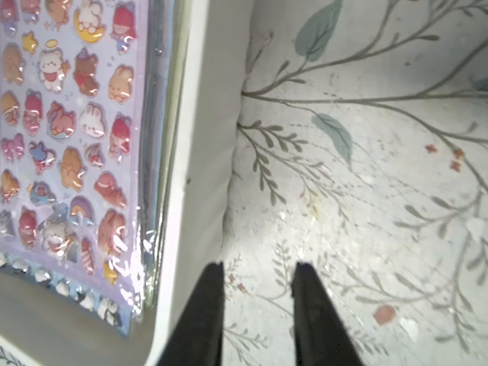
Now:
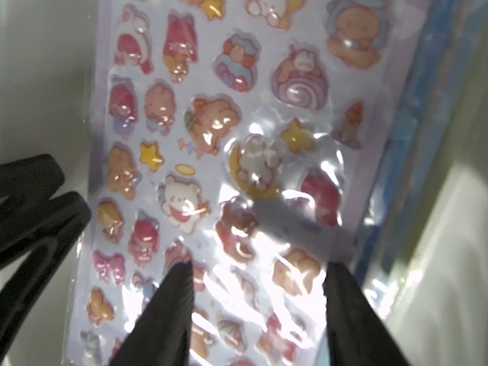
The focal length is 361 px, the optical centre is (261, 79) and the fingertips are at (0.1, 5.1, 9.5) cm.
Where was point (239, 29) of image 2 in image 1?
out of view
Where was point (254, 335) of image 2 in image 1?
[107, 146]
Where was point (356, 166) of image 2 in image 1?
out of view
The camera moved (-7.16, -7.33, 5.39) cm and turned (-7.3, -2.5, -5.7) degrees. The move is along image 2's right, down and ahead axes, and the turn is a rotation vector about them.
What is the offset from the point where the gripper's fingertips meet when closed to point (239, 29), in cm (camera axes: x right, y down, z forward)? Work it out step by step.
In image 1: out of view, so can't triangulate
Estimated depth ~ 9.6 cm
Right of the camera = (x - centre x) * depth / focal length = (239 - 261) * 9.6 / 361 = -0.6 cm
Down from the camera = (y - centre y) * depth / focal length = (29 - 79) * 9.6 / 361 = -1.3 cm
Offset = (right, down, depth) - fingertips = (-0.6, -1.3, 9.6) - (0.1, 5.1, 9.5) = (-0.7, -6.4, 0.1) cm
Would the fingertips close on that exact spot? no
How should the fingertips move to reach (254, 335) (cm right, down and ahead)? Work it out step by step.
In image 1: (107, 146)
Lens distortion: small
Corrected for the turn = (107, 146) rotated by (7.3, 2.5, 5.7) degrees = (124, 84)
Parallax in y = 84 - 335 = -251 px
Pixels from centre = 84 - 79 = 5 px
Depth = (focal length * move down - pixels from centre * move ahead) / parallax = (361 * (-7.33) - 5 * 5.39) / (-251) = (-2646.13 - 26.95) / (-251) = -2673.08 / (-251) = 10.6 cm
Right of the camera ~ -0.2 cm
Down from the camera ~ 7.0 cm
Offset = (right, down, depth) - fingertips = (-0.2, 7.0, 10.6) - (0.1, 5.1, 9.5) = (-0.3, 1.9, 1.1) cm
Would the fingertips close on that exact spot? no
